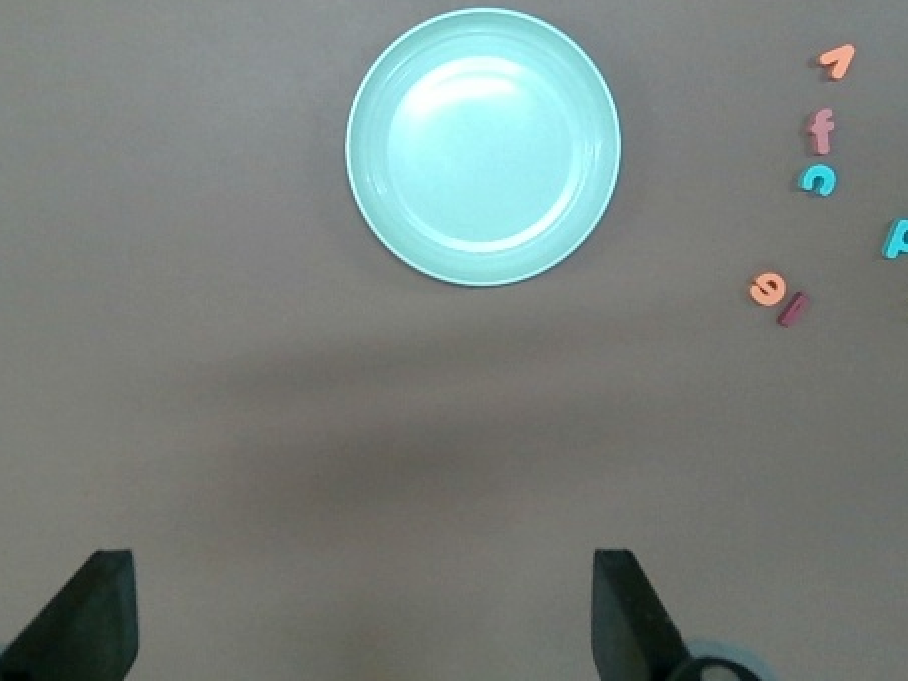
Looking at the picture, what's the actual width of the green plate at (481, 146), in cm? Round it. about 20 centimetres
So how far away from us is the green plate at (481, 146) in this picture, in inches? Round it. about 23 inches
